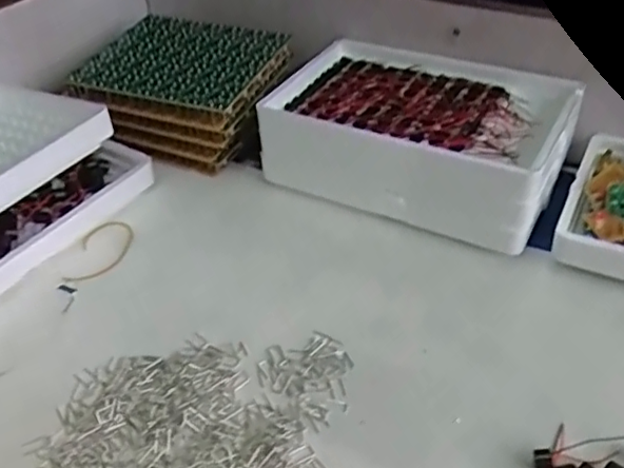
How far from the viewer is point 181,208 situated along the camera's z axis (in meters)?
0.541

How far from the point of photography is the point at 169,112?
0.560 m

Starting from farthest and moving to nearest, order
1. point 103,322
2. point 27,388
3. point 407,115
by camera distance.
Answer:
point 407,115 → point 103,322 → point 27,388

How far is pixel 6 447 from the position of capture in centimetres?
37.4

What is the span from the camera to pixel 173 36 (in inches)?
25.25

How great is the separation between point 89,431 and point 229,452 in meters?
0.087

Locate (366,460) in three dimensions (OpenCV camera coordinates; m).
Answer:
(0.031, 0.130, 0.361)

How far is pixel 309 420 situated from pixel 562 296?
20.9 centimetres

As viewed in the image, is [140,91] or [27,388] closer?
[27,388]

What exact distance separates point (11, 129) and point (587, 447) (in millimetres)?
479

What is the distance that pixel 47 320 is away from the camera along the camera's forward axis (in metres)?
0.450

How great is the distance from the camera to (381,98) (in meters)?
0.548

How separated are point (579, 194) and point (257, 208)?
261mm

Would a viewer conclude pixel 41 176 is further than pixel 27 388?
Yes

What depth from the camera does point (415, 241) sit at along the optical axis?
50.1 cm

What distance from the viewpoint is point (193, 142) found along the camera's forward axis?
573 mm

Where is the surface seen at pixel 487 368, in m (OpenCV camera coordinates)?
(0.114, 0.087, 0.408)

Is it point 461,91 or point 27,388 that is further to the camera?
point 461,91

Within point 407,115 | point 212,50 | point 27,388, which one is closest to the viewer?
point 27,388

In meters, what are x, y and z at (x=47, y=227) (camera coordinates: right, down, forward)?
(-0.204, -0.005, 0.486)

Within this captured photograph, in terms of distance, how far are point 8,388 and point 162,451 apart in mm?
118

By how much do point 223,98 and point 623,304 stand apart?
14.09 inches

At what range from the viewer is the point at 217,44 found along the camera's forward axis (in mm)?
627
